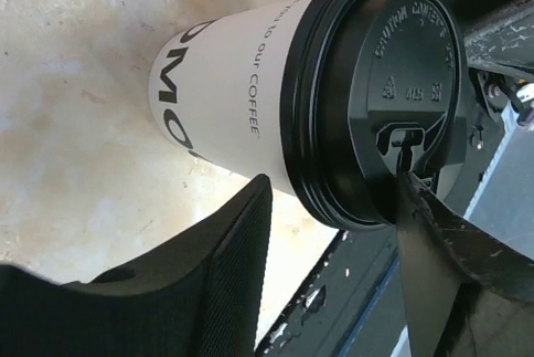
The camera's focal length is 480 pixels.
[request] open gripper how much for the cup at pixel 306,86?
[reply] around 10.6 cm
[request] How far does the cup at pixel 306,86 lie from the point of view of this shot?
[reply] around 13.0 cm
